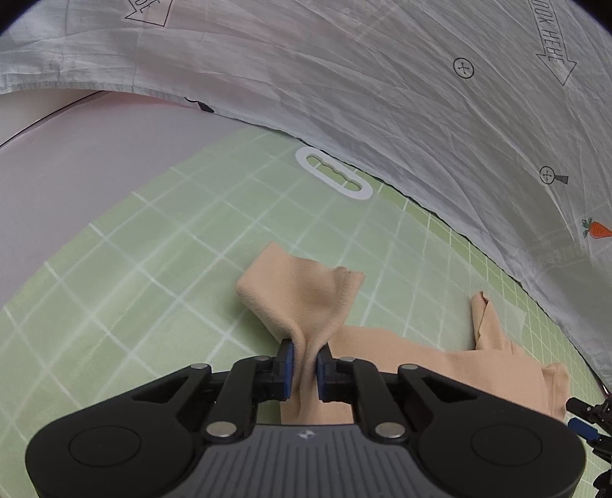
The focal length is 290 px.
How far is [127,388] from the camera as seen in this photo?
0.131 m

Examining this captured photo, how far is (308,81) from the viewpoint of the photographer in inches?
11.67

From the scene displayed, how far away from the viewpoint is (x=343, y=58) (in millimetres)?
271

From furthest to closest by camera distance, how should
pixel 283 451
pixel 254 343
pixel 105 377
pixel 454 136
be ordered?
pixel 454 136
pixel 254 343
pixel 105 377
pixel 283 451

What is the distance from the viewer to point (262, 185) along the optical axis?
0.258m

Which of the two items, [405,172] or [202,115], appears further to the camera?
[405,172]

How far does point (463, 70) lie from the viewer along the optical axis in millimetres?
244

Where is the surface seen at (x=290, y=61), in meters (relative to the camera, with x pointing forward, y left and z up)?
(0.276, 0.017, 0.267)

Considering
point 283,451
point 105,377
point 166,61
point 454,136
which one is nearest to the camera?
point 283,451

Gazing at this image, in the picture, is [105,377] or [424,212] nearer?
[105,377]

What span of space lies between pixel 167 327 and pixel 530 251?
1.685 ft

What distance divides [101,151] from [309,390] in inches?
11.11

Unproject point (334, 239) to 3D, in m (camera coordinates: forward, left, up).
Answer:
(0.254, -0.027, 0.036)

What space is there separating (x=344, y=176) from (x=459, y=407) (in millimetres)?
302

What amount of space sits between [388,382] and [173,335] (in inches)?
5.02

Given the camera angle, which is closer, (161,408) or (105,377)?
(161,408)

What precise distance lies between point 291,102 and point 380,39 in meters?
0.144

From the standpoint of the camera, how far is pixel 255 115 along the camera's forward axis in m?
0.319

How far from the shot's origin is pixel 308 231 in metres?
0.247

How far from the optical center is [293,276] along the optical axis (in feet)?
0.583

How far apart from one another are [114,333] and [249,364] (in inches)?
4.21

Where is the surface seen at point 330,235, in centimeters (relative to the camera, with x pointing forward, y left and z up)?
(25.6, -2.3, 4.0)

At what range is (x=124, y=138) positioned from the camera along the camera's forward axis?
0.749ft
